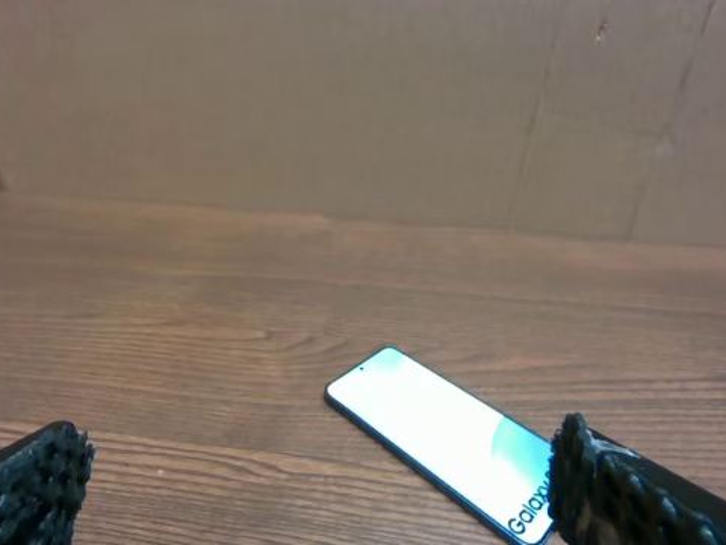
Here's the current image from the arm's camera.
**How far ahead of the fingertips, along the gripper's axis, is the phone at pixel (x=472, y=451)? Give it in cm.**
roughly 15.0 cm

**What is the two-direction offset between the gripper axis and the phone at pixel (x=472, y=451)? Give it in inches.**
right: 3.6 in and down: 6.2 in

